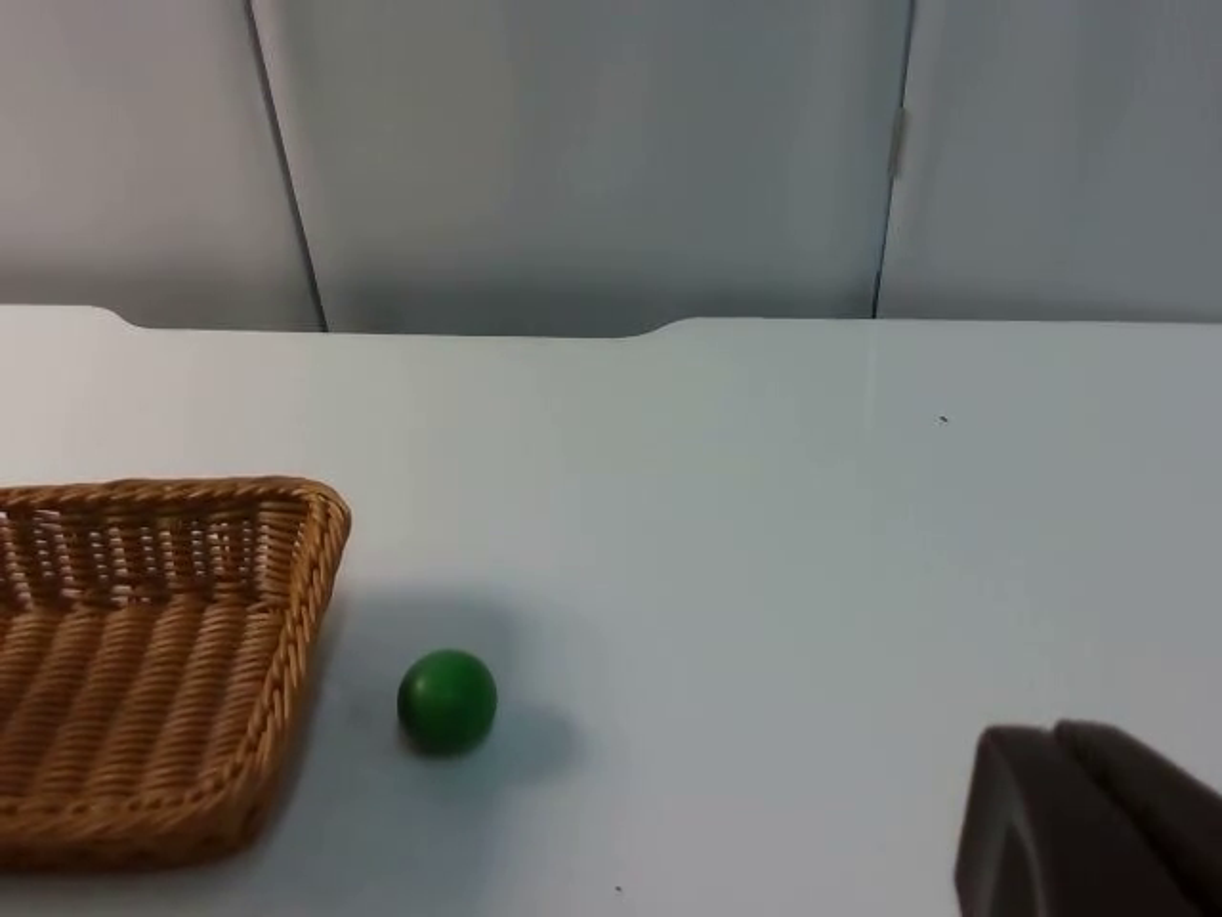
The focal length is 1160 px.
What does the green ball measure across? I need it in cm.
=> Roughly 4.2 cm
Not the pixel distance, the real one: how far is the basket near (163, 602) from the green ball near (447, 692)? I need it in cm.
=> Roughly 17.1 cm
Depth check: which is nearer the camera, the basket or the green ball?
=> The green ball
